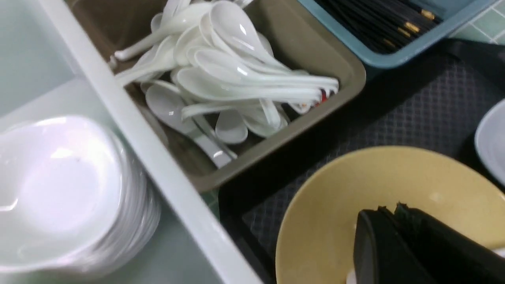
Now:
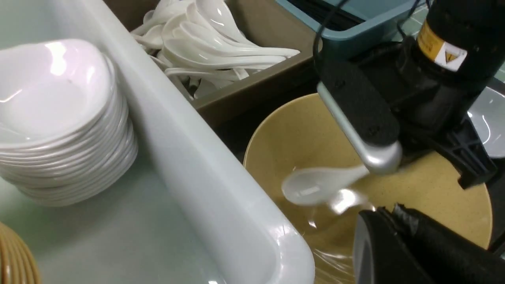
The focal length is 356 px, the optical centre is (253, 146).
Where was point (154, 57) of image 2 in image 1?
[166, 83]
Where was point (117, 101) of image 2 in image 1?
[133, 185]
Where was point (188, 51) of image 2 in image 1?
[207, 84]
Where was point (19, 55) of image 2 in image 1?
[18, 139]
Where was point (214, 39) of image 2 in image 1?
[237, 67]
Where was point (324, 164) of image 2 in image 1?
hidden
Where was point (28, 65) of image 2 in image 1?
[30, 149]
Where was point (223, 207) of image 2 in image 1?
out of view
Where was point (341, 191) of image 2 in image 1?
hidden
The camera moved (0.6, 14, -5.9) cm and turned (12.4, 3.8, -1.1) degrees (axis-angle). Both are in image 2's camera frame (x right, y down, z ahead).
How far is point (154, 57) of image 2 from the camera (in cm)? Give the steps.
In image 1: (166, 83)
Lens distortion: small
With the camera's turn undone = (166, 83) rotated by (-12.4, -3.8, 1.1) degrees = (142, 158)
Disparity in y = 158 - 57 = 101 px
Pixels from centre = 158 - 146 = 12 px
Depth = (focal length * move down - pixels from centre * move ahead) / disparity = (356 * 14 - 12 * (-5.9)) / 101 = (4984 - (-70.8)) / 101 = 5054.8 / 101 = 50.0 cm
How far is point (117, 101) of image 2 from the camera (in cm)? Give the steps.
In image 1: (133, 185)
Lens distortion: small
With the camera's turn undone = (133, 185) rotated by (-12.4, -3.8, 1.1) degrees = (98, 266)
Disparity in y = 266 - 101 = 165 px
Pixels from centre = 266 - 146 = 120 px
Depth = (focal length * move down - pixels from centre * move ahead) / disparity = (356 * 14 - 120 * (-5.9)) / 165 = (4984 - (-708)) / 165 = 5692 / 165 = 34.5 cm
